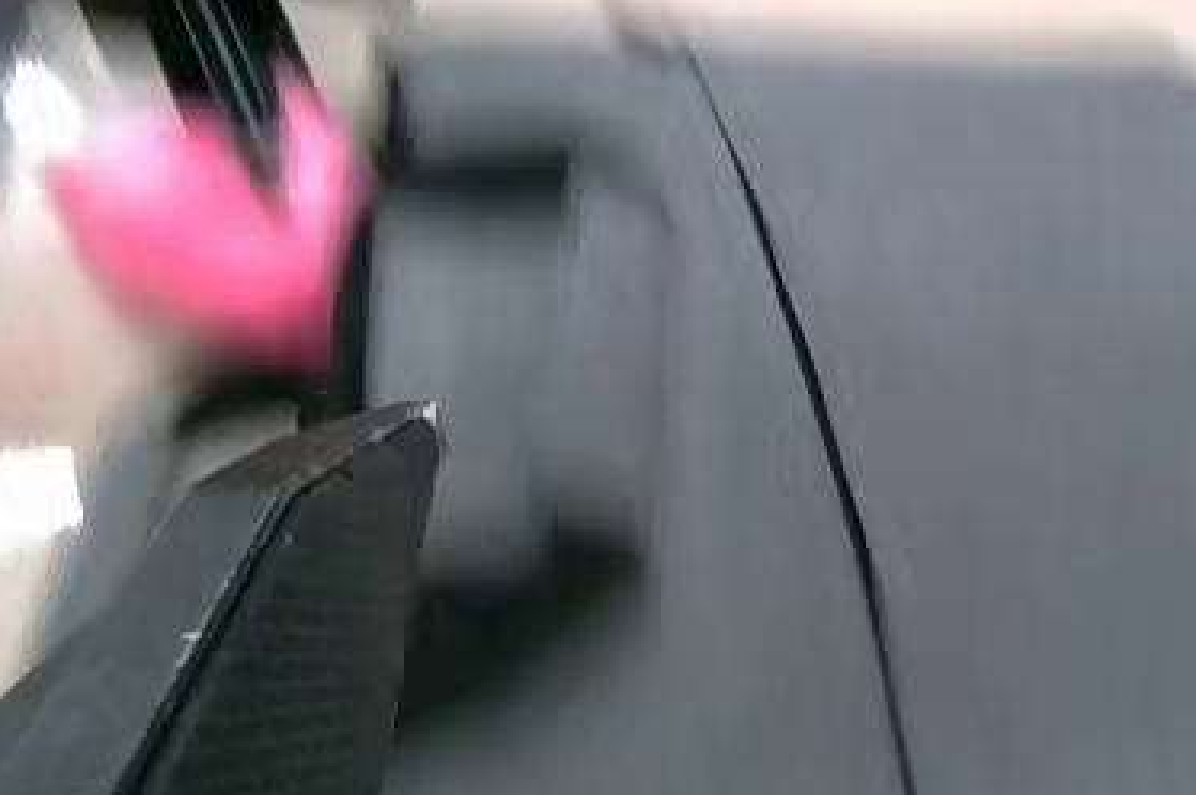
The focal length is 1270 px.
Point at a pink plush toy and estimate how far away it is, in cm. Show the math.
Position in the image: (145, 248)
Edge pixels: (94, 271), (360, 210)
Size in pixels = √((360 - 94)² + (271 - 210)²) = 273 px
True size ≈ 6.4 cm
Distance from the camera = focal length × true size / size in pixels = 1270 × 6.4 / 273 = 29.8 cm
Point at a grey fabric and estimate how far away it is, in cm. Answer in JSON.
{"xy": [1078, 293], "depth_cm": 36.4}
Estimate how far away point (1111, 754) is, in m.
0.242
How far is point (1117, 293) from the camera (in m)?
0.367
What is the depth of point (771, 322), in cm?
33.5
